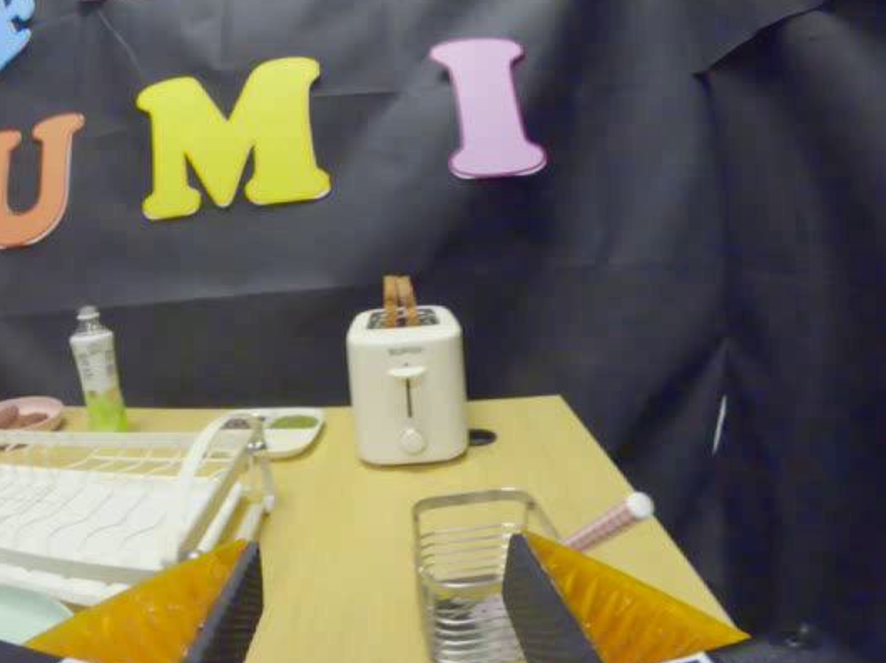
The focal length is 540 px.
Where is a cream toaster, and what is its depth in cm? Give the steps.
Location: (408, 430)
Endpoints: (349, 390), (464, 381)
Size in the image = sqrt((464 - 349)^2 + (390 - 381)^2) = 115 px
Actual size ≈ 12.1 cm
Distance = focal length * actual size / size in the image = 540 * 12.1 / 115 = 56.8 cm
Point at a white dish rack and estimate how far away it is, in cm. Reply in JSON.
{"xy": [59, 513], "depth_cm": 41.4}
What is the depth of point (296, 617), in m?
0.288
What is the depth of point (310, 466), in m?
0.577
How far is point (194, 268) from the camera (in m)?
0.889
